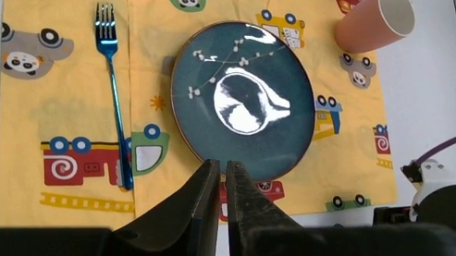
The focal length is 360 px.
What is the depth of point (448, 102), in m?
0.727
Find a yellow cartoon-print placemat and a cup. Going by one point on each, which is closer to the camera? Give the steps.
Yellow cartoon-print placemat: at (59, 163), depth ≈ 37.0 cm
Cup: at (382, 19), depth ≈ 51.6 cm
Compare the depths: 37.0 < 51.6
Closer: yellow cartoon-print placemat
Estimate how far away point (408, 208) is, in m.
0.441
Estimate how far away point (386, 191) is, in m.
0.591
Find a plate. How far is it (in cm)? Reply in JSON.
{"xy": [244, 105], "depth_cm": 48.3}
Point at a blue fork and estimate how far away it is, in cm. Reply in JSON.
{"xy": [106, 38], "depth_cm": 41.5}
